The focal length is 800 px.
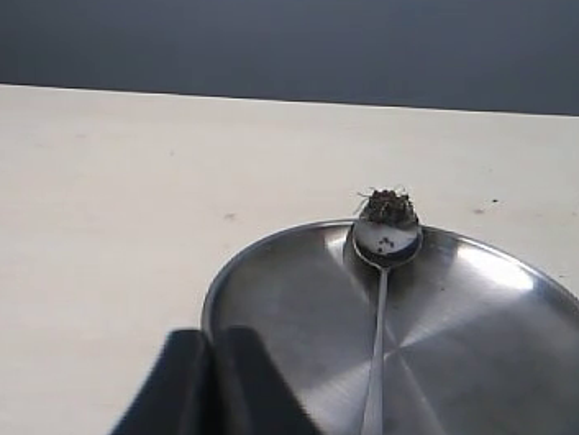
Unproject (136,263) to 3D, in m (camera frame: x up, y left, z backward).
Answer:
(-0.027, 0.090, -0.473)

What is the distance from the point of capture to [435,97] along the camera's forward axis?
1.016 meters

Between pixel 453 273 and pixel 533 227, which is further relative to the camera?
pixel 533 227

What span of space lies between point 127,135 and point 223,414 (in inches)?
21.39

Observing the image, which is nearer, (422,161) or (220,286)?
(220,286)

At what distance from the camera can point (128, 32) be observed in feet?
3.222

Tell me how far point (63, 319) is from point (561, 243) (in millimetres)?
311

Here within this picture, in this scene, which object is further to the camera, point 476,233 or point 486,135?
point 486,135

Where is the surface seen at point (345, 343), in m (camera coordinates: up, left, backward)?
(-0.064, -0.028, -0.424)

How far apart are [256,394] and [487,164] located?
0.547m

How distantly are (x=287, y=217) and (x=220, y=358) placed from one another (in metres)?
0.427

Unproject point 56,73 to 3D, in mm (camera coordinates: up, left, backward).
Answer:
(187, 302, -1017)

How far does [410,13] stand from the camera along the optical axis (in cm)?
96.2

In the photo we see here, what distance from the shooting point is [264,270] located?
461 millimetres

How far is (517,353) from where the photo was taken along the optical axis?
427 millimetres

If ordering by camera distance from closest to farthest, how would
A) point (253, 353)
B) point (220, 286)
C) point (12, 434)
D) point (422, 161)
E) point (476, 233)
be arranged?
point (253, 353), point (12, 434), point (220, 286), point (476, 233), point (422, 161)

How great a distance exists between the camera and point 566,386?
0.407m

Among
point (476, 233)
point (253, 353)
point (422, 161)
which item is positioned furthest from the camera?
point (422, 161)

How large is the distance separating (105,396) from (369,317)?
14.7cm

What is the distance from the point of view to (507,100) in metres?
1.016

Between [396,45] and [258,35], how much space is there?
16.6 cm

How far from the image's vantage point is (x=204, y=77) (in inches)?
39.78

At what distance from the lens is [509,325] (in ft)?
1.455
